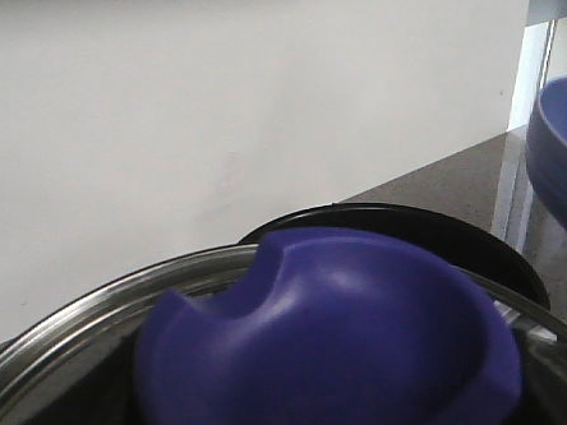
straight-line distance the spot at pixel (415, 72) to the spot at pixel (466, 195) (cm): 15.2
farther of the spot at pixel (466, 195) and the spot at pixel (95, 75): spot at pixel (466, 195)
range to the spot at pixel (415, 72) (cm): 68.1
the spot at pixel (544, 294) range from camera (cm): 30.1
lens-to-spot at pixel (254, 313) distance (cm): 11.0
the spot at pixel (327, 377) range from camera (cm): 10.6
